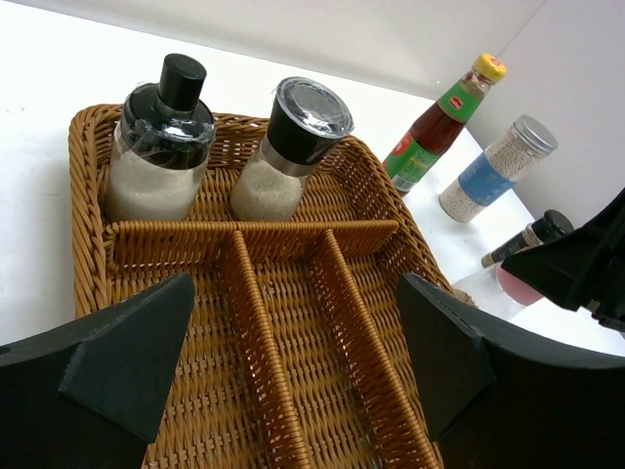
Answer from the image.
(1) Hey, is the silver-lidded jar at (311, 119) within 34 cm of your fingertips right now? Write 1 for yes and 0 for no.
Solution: 1
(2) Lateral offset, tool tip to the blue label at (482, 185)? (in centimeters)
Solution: 23.7 cm to the right
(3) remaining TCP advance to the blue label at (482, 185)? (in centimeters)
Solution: around 28.8 cm
